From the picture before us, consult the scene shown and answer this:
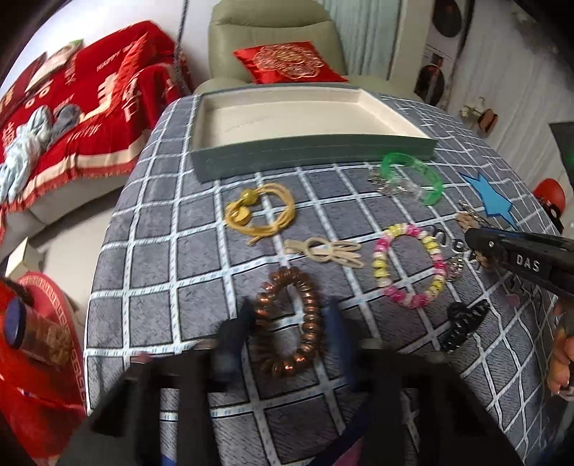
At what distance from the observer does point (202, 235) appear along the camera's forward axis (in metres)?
0.16

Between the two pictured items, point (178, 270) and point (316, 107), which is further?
point (316, 107)

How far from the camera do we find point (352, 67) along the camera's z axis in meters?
1.00

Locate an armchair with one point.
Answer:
[272,21]

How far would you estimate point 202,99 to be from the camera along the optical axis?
272 millimetres

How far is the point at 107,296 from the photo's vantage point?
116 mm

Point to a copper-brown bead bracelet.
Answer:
(312, 315)

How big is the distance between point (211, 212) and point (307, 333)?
4.75 inches

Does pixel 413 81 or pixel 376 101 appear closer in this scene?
pixel 376 101

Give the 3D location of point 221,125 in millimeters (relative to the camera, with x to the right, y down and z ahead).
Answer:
(-91, -160, 255)

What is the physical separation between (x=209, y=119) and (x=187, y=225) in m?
0.20

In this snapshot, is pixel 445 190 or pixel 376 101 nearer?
pixel 445 190

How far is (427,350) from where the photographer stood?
0.11 m

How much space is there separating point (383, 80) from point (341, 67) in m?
0.33

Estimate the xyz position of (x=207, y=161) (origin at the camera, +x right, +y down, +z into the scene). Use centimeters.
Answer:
(-7.0, -7.1, 17.1)

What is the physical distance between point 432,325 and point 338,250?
8.6 cm

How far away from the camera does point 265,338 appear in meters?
0.12

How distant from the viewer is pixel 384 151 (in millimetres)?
211

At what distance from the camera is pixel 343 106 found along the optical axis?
12.83 inches

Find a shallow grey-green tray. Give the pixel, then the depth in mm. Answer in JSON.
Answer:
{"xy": [312, 153], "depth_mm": 195}
